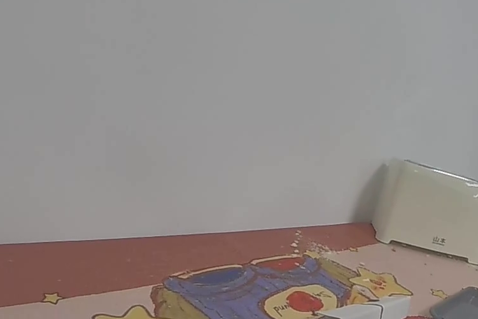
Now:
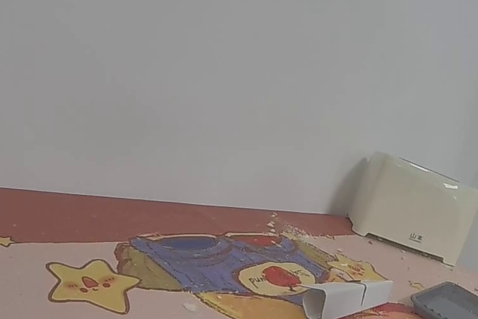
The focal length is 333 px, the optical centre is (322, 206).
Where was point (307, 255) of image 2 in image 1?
[329, 273]
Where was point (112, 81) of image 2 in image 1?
[129, 132]
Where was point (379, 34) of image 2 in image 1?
[384, 42]
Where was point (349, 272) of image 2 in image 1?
[370, 287]
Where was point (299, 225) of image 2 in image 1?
[322, 240]
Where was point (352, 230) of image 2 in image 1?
[376, 239]
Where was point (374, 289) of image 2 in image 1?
[392, 308]
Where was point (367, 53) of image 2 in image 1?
[375, 62]
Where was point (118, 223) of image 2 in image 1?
[151, 264]
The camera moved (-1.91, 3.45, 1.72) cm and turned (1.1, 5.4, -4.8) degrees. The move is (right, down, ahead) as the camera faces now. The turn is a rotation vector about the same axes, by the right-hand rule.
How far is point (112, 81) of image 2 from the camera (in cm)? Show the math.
Same point in image 1: (129, 132)
Lens distortion: too large to triangulate
Estimated depth ~ 28.9 cm
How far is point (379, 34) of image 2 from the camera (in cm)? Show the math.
Same point in image 1: (384, 42)
Lens distortion: too large to triangulate
Estimated depth ~ 56.7 cm
